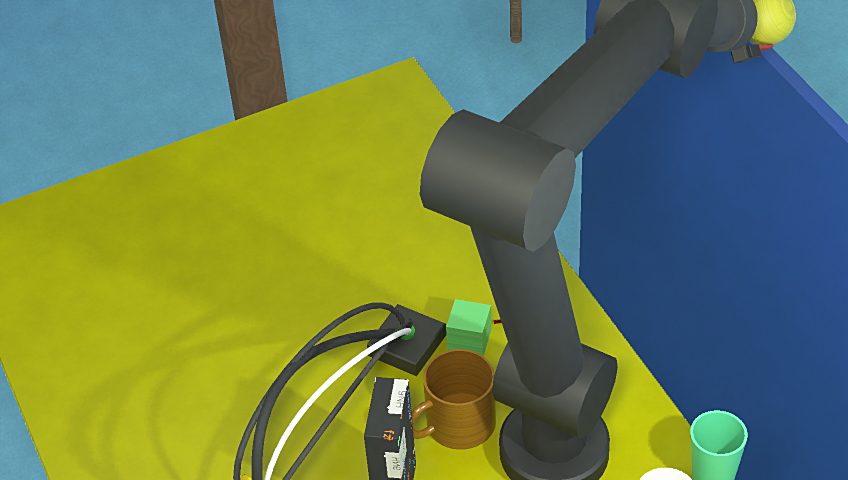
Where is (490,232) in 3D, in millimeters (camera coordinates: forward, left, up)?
(1578, -62, 7)

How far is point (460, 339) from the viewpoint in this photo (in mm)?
2186

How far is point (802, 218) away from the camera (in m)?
2.315

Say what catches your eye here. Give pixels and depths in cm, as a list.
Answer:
- box [390, 431]: 191.5 cm

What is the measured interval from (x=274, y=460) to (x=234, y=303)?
0.373 metres

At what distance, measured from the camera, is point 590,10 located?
271.4cm

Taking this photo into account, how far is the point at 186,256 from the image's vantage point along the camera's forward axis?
2.346 meters

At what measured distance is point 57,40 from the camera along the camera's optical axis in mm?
4150

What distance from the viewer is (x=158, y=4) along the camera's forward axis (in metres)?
4.226

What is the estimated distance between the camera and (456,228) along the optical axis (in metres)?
2.357

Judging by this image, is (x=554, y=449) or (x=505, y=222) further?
(x=554, y=449)

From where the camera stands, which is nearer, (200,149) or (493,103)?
(200,149)

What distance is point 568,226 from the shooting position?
3644 mm

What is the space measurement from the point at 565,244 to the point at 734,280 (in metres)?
1.043

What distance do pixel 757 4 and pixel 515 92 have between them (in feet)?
5.918

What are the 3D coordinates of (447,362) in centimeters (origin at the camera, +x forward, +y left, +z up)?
(210.5, -2.9, -15.2)

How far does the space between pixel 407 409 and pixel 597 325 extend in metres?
0.362

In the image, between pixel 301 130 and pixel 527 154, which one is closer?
pixel 527 154
